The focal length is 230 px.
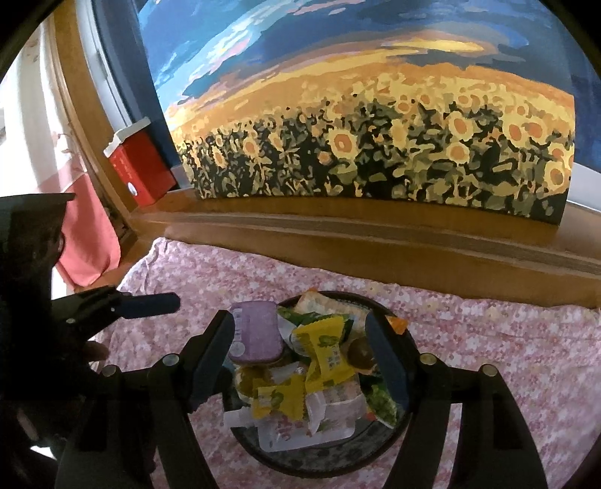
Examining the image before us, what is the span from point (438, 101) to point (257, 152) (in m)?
0.19

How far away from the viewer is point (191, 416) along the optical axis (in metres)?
0.17

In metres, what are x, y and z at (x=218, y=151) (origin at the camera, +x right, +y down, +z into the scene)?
(-0.109, -0.133, 0.270)

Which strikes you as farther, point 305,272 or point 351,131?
point 305,272

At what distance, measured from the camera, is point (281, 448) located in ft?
0.40

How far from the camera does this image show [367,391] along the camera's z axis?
13.7 centimetres

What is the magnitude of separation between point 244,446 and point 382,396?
120mm

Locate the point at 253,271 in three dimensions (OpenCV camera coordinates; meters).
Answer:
(-0.060, 0.024, 0.286)

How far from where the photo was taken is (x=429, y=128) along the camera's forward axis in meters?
0.14

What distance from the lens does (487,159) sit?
127 mm

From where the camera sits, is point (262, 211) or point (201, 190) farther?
point (201, 190)

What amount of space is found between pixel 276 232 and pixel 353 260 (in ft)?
0.28

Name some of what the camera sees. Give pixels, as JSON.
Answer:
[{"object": "dark bowl", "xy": [409, 338]}]

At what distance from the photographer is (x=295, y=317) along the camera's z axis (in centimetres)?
17.3

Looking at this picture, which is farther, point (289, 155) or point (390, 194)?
point (289, 155)

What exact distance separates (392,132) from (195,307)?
0.31m

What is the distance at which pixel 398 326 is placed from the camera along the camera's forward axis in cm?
17.3

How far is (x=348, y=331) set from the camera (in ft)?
0.51
